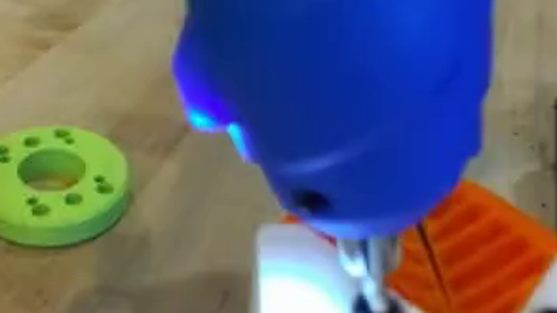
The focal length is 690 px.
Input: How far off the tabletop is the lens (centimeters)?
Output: 28.0
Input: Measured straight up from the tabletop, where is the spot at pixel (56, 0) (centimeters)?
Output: 0.0
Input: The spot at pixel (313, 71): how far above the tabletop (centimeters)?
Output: 23.3
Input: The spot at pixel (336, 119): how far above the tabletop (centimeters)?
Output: 22.6
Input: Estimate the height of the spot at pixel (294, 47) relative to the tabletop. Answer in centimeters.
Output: 23.6
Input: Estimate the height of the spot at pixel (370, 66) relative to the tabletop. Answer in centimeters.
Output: 23.5
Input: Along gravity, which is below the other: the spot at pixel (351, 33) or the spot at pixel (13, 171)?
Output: spot at pixel (13, 171)
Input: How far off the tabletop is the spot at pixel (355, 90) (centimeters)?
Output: 23.1
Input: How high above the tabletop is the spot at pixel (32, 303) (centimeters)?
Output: 0.0
